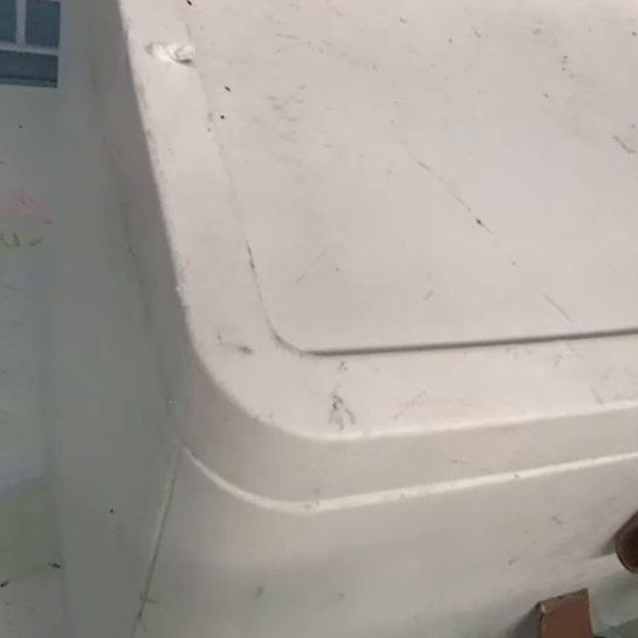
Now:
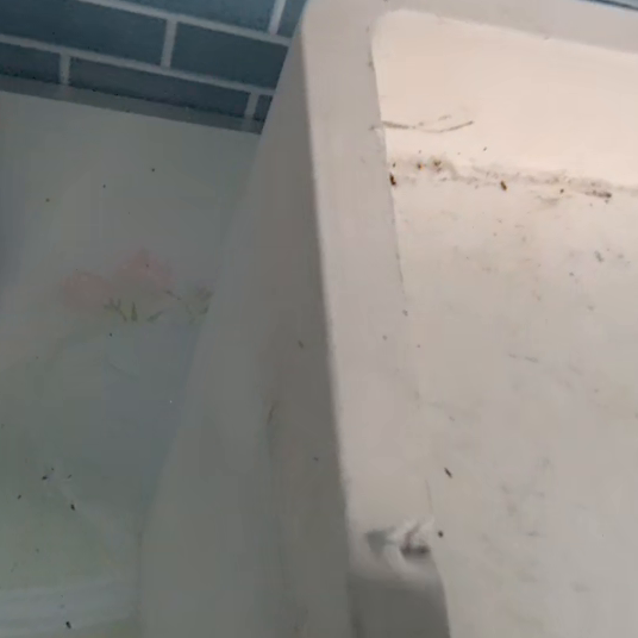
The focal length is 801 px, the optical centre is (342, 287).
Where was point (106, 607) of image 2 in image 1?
[18, 471]
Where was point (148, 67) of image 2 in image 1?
[4, 45]
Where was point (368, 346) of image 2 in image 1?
out of view
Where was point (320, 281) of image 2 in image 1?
out of view
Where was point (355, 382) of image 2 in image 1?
out of view
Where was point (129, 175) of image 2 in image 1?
out of view
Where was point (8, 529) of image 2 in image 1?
out of view
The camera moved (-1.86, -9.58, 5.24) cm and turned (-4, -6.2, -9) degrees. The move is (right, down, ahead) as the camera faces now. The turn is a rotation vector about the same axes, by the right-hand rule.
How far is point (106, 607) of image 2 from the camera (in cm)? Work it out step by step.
Match in image 1: (18, 471)
Lens distortion: small, but non-square pixels can throw off triangulation
Depth ≈ 34.5 cm
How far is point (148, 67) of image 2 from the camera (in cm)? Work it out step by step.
Match in image 1: (4, 45)
Lens distortion: small, but non-square pixels can throw off triangulation
Depth ≈ 51.6 cm
